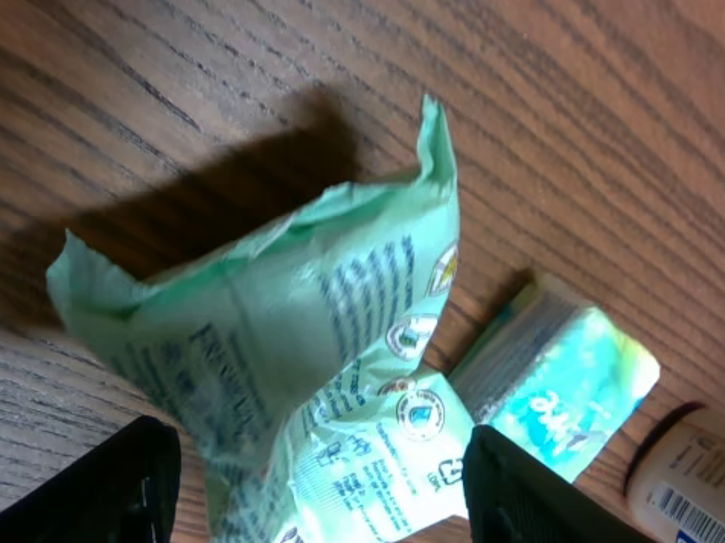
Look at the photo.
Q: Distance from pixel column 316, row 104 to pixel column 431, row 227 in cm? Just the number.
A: 4.2
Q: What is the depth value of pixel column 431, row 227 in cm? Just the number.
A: 8.7
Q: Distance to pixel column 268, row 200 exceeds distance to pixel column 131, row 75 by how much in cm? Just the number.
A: 2.2
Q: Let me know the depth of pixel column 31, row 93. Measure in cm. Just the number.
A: 8.2
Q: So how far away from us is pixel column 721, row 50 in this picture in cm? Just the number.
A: 16.6
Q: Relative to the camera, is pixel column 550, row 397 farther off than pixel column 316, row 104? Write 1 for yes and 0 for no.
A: 1
